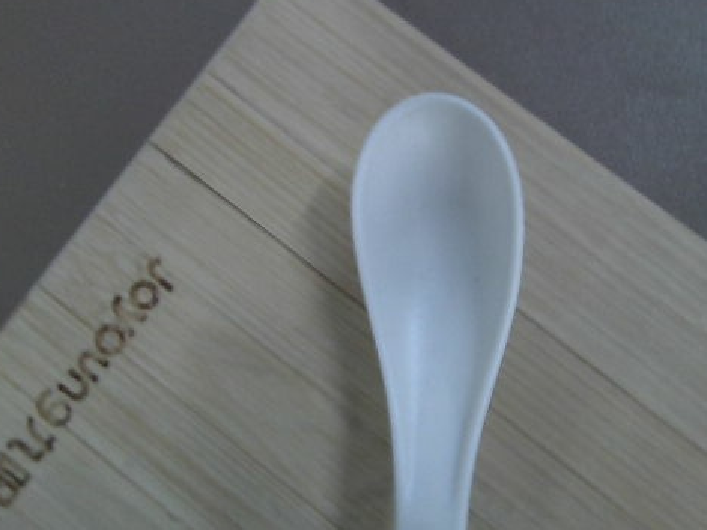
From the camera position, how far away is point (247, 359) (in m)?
0.170

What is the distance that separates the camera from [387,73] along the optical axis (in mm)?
172

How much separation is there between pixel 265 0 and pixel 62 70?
62 mm

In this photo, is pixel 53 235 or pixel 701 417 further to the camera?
pixel 53 235

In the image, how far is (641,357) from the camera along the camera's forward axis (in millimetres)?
166

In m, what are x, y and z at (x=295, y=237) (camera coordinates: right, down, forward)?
(-0.014, -0.007, 0.171)

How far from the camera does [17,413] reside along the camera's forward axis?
17.2 cm

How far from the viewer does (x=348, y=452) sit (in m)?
0.168

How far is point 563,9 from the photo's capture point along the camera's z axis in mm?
186

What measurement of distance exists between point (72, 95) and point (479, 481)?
14.7 cm

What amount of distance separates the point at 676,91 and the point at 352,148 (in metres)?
0.089

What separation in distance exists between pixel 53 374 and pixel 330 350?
68mm

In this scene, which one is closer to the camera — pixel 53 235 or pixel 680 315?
pixel 680 315

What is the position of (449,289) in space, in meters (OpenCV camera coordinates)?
(0.022, 0.006, 0.159)

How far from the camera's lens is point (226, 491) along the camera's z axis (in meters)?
0.169

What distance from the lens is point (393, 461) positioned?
16.7cm

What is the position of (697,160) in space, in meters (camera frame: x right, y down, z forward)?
(0.091, -0.028, 0.183)

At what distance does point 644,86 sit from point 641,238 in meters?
0.045

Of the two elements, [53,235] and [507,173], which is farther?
[53,235]

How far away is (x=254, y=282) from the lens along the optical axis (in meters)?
0.171

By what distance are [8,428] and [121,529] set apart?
0.121ft
